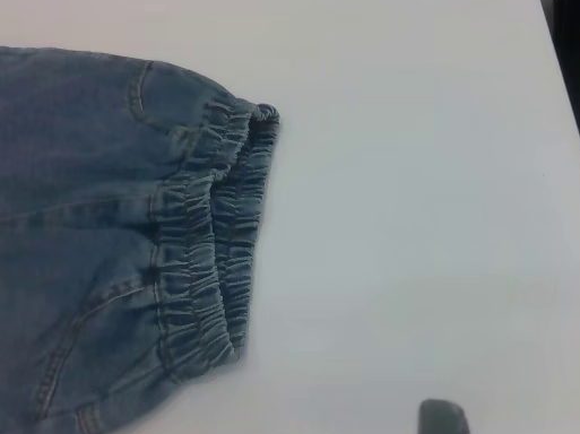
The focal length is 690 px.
### How far off is the waistband located at [208, 252] from whoever took this picture?
a) 46 cm
b) 27 cm
c) 137 cm
d) 80 cm
a

### Looking at the picture, what's the actual width of the waistband located at [208, 252]?
a) 14 cm
b) 7 cm
c) 3 cm
b

